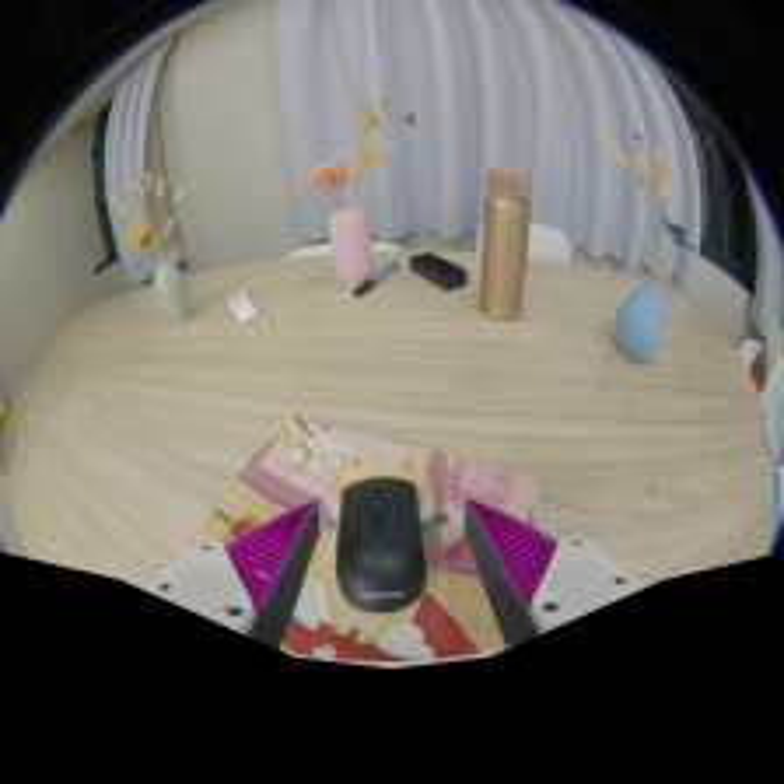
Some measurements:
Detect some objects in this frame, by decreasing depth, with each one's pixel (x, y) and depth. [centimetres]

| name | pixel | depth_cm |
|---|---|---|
| white chair | [544, 243] | 88.3 |
| small white object | [239, 302] | 51.0 |
| black case | [446, 274] | 49.5 |
| light green vase | [169, 285] | 44.5 |
| pink vase | [348, 225] | 44.4 |
| orange flower | [327, 176] | 36.7 |
| brown tumbler bottle | [509, 194] | 29.8 |
| blue vase | [642, 320] | 29.4 |
| pink floral mouse pad | [302, 463] | 26.3 |
| black computer mouse | [379, 544] | 17.5 |
| small white object | [579, 579] | 7.0 |
| small white object | [204, 582] | 6.9 |

